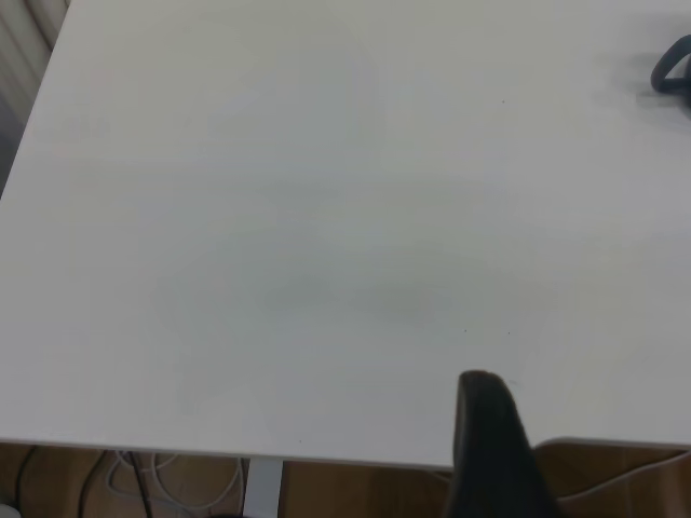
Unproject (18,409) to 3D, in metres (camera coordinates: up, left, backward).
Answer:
(-0.102, 0.237, -0.475)

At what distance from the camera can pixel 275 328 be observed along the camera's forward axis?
0.49 metres

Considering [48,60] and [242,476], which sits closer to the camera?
[48,60]

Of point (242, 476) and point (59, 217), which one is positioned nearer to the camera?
point (59, 217)

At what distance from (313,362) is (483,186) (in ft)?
0.66

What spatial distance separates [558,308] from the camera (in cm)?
49.3

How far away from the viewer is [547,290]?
49.9 cm

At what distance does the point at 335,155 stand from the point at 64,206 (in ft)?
0.75

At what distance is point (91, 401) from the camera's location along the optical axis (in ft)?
1.56

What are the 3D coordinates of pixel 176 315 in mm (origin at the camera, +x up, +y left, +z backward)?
(-37, 133, -502)

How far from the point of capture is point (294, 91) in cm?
59.8

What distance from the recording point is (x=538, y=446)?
451mm

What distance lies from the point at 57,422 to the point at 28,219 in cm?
17.7

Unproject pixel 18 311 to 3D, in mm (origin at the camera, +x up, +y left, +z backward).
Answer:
(-34, 255, -509)

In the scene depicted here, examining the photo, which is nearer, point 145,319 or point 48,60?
point 145,319

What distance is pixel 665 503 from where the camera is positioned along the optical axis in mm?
1137

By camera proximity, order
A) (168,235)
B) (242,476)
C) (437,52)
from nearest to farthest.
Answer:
(168,235), (437,52), (242,476)

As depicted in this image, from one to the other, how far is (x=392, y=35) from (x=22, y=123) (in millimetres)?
386

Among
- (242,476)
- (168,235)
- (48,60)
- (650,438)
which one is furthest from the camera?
(242,476)

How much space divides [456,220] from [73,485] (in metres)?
1.00

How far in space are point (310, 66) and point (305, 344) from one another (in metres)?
0.27

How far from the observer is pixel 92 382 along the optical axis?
0.48 meters

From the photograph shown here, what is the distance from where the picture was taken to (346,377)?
1.562 ft
